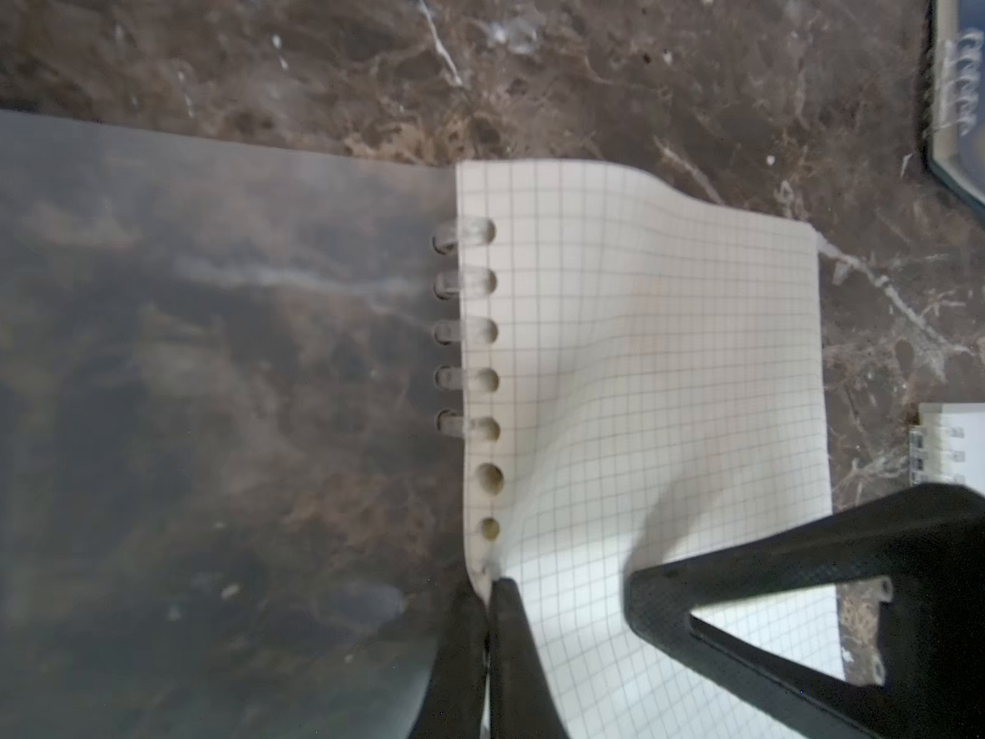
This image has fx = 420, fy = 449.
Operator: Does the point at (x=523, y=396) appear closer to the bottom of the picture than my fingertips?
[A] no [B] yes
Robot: [A] no
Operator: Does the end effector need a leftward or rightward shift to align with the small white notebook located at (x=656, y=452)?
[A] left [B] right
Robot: [B] right
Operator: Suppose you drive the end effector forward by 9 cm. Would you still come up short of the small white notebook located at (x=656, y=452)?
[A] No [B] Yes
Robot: [A] No
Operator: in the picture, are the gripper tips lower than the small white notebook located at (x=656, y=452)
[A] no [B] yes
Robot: [B] yes
